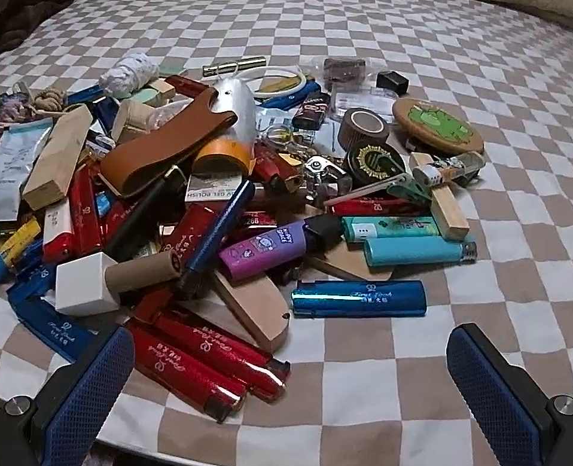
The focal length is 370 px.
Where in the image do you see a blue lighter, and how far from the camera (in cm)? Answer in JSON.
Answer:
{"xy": [359, 298], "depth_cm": 21.4}

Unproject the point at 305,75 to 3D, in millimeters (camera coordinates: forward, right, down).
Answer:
(416, 22, -189)

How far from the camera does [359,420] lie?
165mm

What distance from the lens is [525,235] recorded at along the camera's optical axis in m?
0.25

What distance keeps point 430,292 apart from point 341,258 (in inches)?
2.51

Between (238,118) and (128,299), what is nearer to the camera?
(128,299)

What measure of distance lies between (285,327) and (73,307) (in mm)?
129

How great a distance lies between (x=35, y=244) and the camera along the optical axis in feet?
0.74

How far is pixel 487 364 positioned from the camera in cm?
8.2

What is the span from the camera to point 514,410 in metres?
0.07

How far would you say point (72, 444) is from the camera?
65 mm

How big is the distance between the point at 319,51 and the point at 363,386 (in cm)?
45.6

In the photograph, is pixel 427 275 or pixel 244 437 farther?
pixel 427 275

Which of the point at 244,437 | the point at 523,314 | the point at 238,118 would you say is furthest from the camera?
the point at 238,118

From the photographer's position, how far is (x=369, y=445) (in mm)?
155

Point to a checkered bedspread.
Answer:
(498, 335)

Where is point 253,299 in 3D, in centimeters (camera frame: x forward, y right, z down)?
(21.1, -1.9, 3.8)

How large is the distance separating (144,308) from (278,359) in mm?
84

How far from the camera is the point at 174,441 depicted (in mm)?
157
